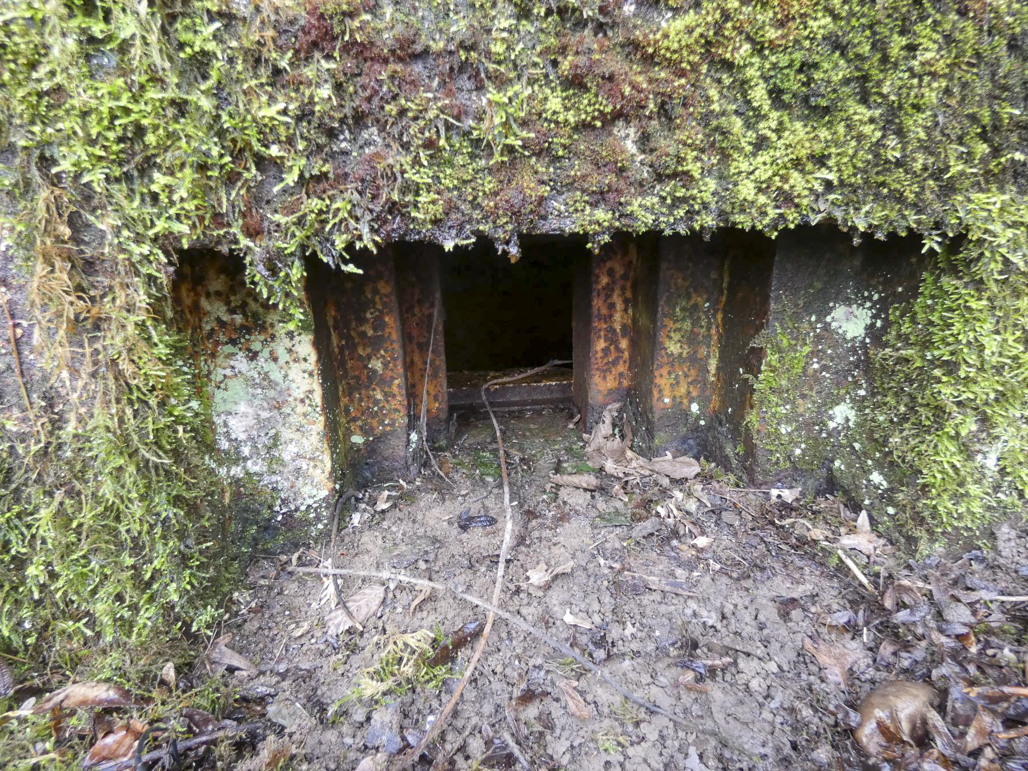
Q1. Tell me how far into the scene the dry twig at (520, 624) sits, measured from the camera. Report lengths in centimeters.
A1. 71.1 cm or so.

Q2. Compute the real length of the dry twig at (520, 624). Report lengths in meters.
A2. 0.586 m.

